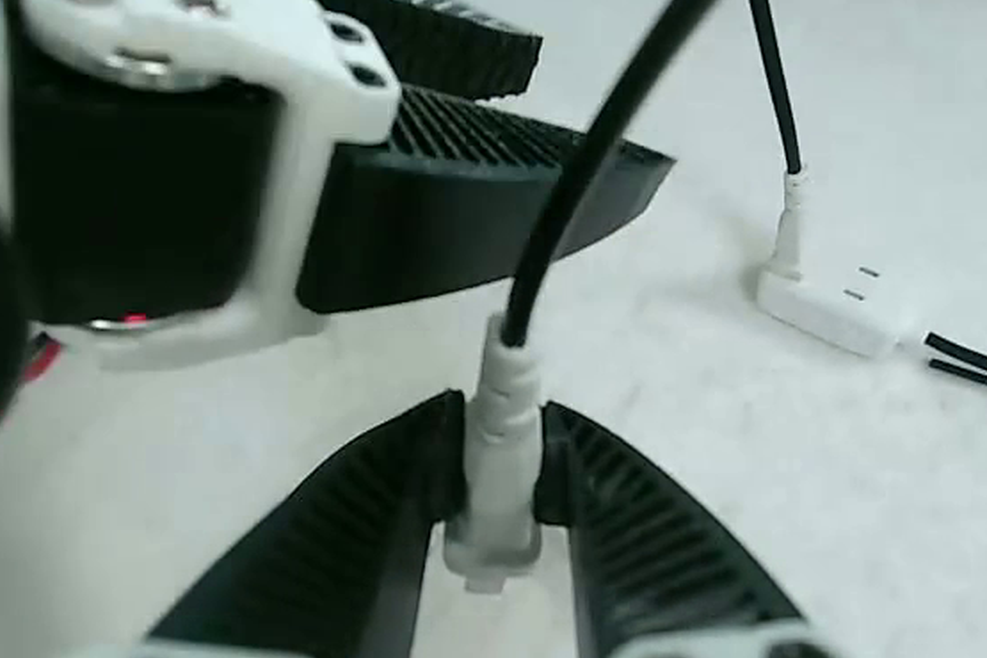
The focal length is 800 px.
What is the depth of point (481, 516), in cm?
12.4
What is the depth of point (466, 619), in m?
0.240
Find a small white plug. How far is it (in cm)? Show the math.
Location: (493, 541)
Edge pixels: (464, 453), (541, 454)
Size in pixels = √((541 - 464)² + (454 - 453)²) = 77 px
True size ≈ 1.2 cm
Distance from the camera = focal length · true size / size in pixels = 800 · 1.2 / 77 = 12.5 cm
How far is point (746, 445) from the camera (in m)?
0.267
